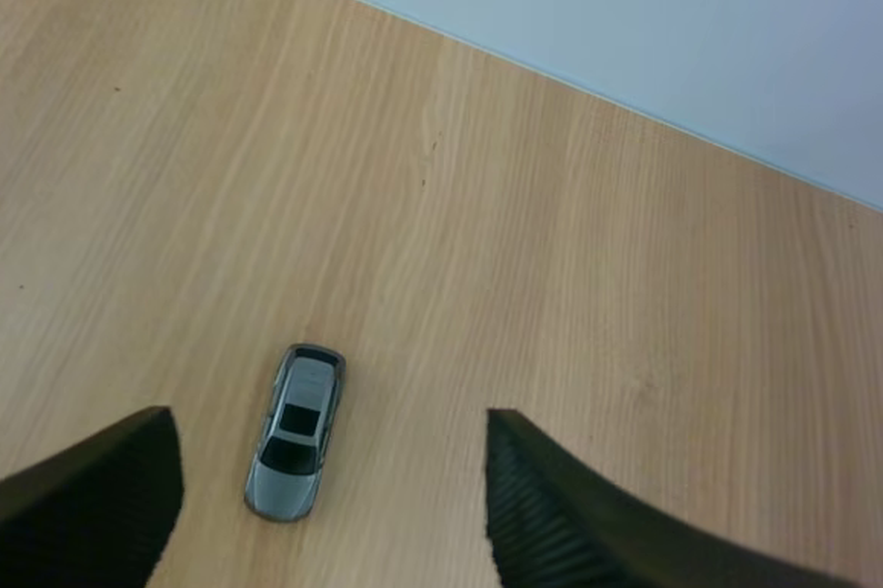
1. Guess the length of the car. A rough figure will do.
I'd put the car at 7 centimeters.
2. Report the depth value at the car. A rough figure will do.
About 22 centimeters from the camera.
